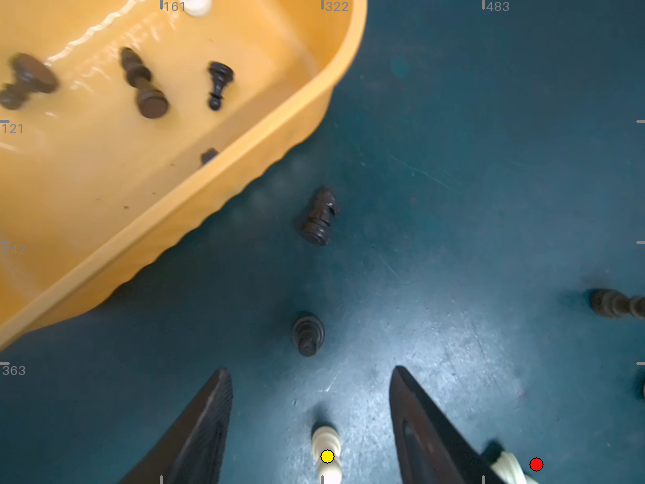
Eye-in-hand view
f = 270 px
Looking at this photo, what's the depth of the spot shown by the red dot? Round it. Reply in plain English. Somewhere near 16 centimeters.
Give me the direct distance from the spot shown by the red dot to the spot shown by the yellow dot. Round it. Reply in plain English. My estimate is 12 centimeters.
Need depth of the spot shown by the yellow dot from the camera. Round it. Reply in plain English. It's 14 centimeters away.
